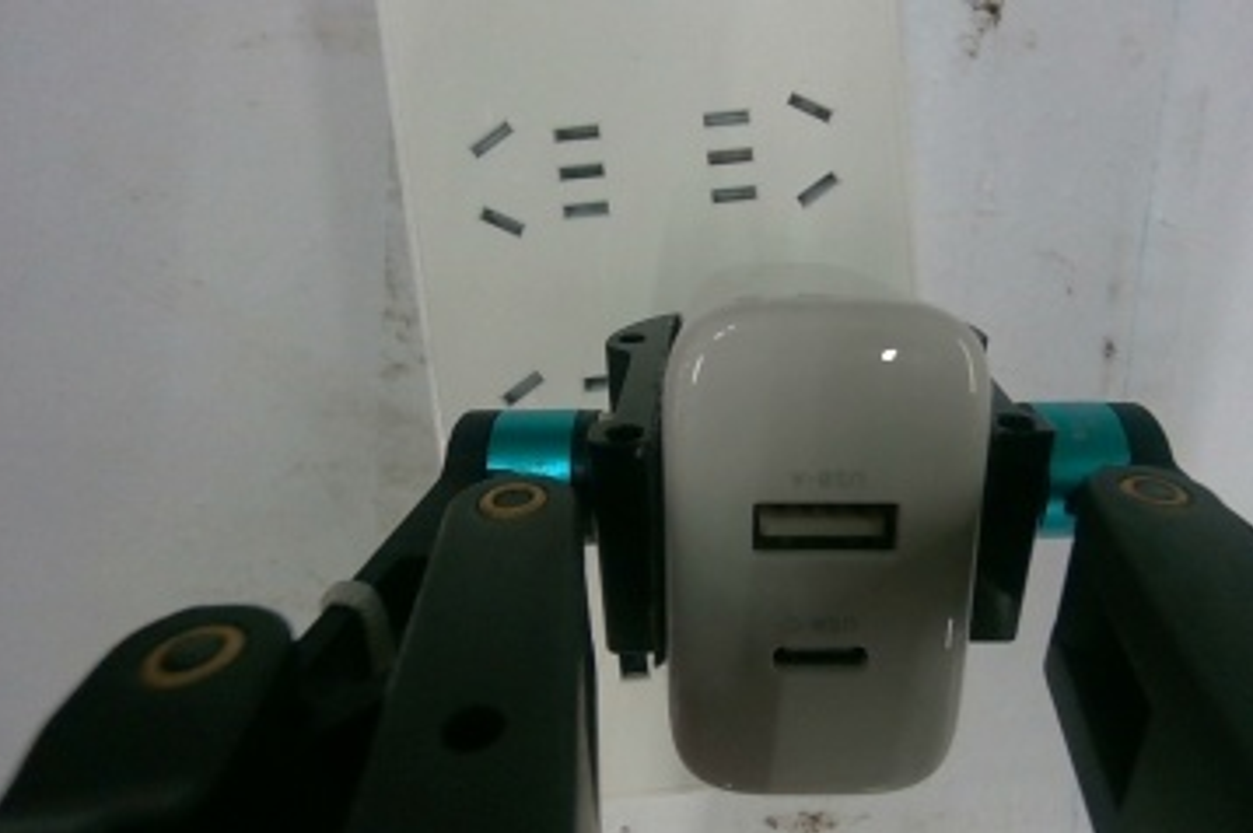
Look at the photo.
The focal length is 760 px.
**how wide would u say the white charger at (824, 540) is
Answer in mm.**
34 millimetres

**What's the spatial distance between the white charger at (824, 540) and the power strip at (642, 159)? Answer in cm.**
7.7 centimetres

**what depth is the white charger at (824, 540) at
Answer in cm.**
8.2 centimetres

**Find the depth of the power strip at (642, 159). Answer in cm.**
12.8 centimetres

